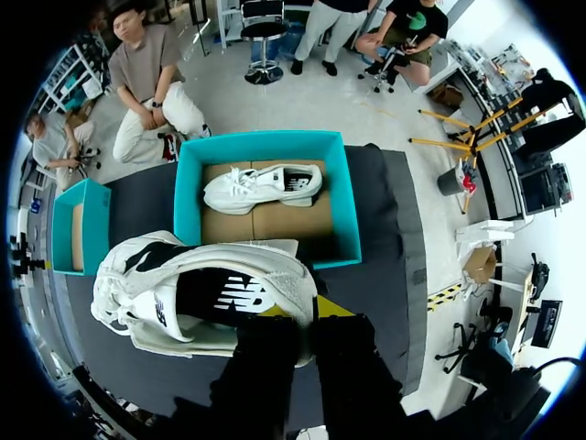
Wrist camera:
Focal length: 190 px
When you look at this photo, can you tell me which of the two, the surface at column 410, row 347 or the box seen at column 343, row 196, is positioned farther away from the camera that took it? the surface at column 410, row 347
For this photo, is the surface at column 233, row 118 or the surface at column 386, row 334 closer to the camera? the surface at column 386, row 334
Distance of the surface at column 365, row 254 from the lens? about 20.5in
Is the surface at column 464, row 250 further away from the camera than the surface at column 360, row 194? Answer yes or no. yes
